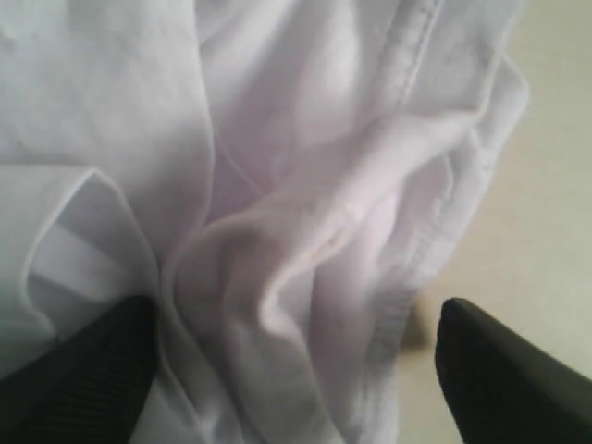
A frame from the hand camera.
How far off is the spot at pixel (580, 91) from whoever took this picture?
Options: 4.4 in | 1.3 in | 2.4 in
4.4 in

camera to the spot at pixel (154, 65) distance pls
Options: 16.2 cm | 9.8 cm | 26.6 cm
9.8 cm

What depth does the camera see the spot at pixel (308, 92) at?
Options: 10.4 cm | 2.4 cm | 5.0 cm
10.4 cm

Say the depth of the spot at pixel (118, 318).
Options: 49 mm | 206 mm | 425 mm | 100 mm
100 mm

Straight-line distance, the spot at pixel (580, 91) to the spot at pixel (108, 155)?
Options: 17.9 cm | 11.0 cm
11.0 cm

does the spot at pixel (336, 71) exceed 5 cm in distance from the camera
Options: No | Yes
Yes

